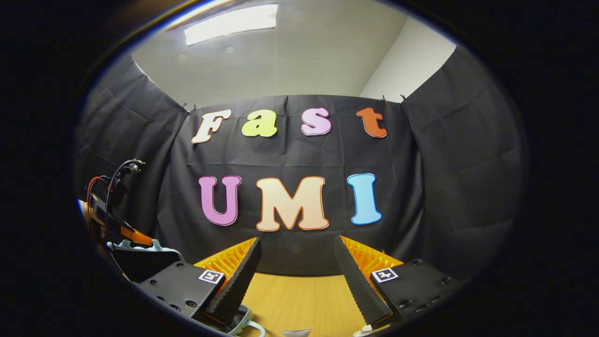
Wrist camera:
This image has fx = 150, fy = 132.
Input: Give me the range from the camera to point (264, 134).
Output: 90.6 centimeters
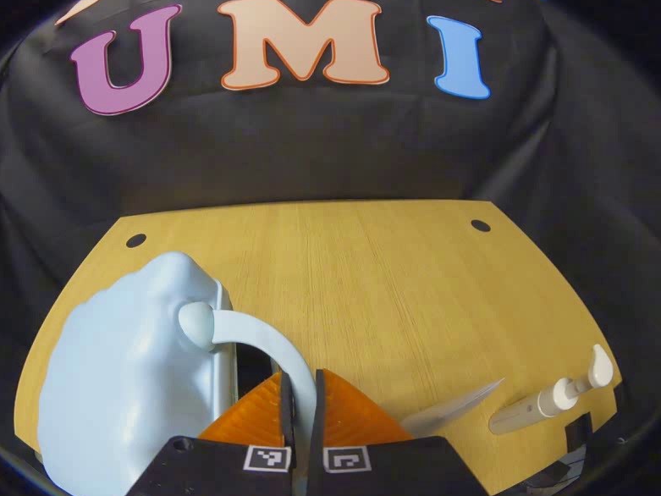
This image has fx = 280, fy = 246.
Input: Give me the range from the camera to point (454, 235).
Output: 57.7 centimeters
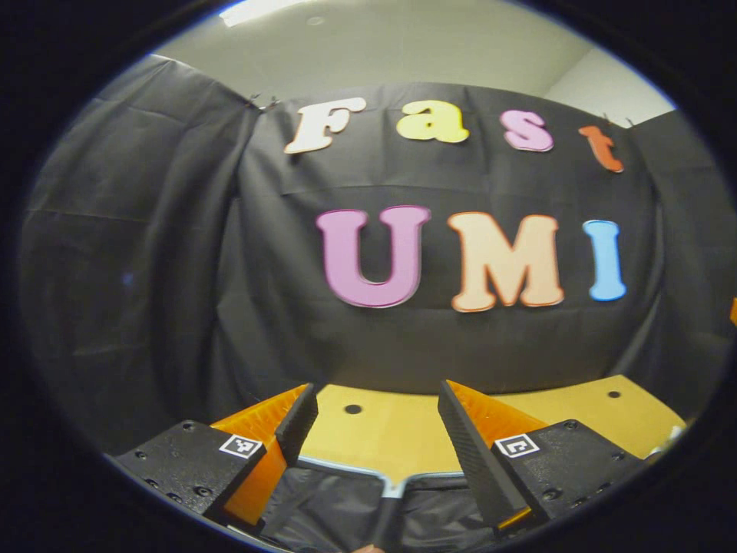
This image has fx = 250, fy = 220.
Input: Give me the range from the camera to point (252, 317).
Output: 75.2 centimeters
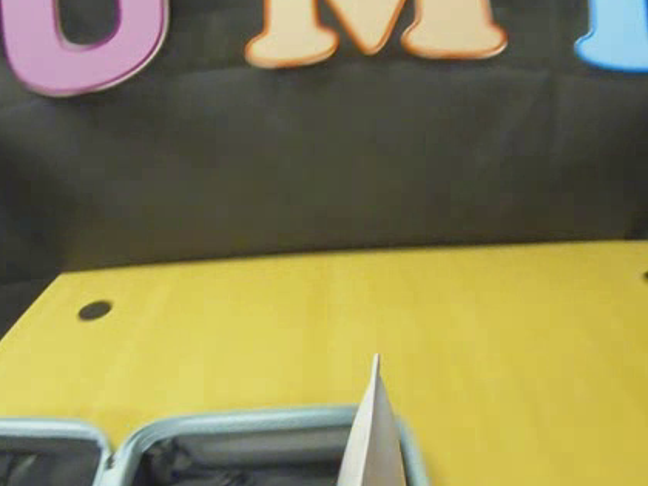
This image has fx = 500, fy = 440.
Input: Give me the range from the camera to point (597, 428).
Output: 37.6 centimeters
